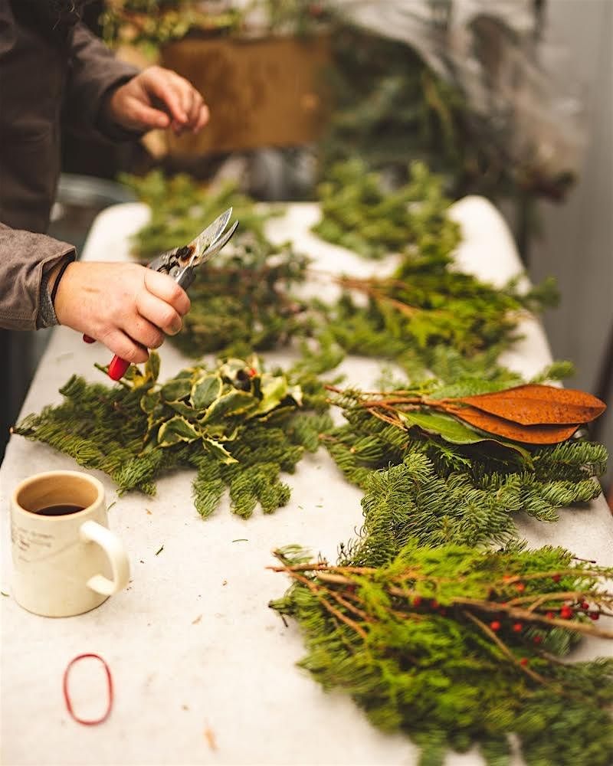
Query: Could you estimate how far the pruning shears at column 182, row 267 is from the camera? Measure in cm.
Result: 114.2 cm from the camera.
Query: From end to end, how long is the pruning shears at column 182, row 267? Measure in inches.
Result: That's around 7.8 in.
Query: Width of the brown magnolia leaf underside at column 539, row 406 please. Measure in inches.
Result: I'd put it at 2.3 in.
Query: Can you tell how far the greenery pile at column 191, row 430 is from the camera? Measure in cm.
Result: Somewhere near 121.0 cm.
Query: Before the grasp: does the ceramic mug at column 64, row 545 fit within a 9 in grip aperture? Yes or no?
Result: yes
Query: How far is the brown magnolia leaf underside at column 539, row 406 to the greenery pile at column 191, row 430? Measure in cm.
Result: 35.2 cm
